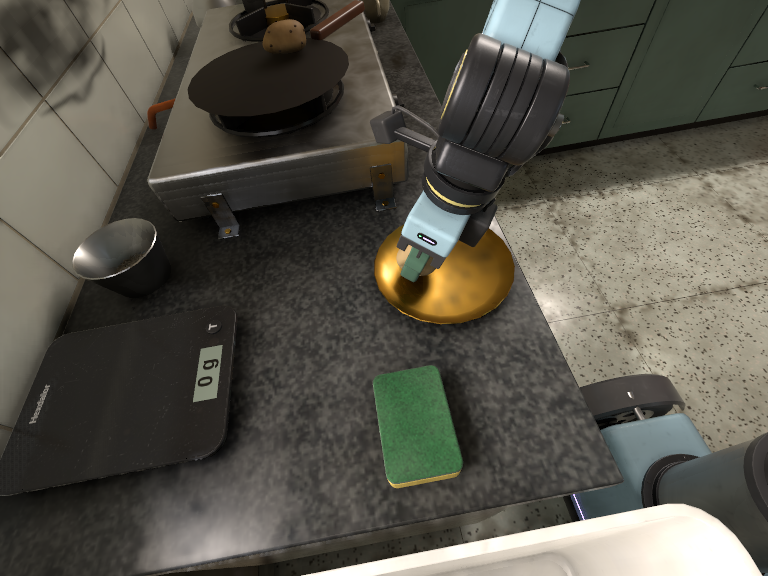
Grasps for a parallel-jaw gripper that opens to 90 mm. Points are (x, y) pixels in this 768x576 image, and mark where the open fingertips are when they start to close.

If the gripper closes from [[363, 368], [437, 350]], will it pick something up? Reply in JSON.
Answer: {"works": false, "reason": "misses"}

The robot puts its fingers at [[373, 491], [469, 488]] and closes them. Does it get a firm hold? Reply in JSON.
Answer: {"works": false, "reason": "slips"}

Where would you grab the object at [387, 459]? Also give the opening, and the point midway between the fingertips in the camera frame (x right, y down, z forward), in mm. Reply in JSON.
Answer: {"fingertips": [[370, 435], [460, 418]], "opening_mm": 86, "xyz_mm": [30, 130, 346]}

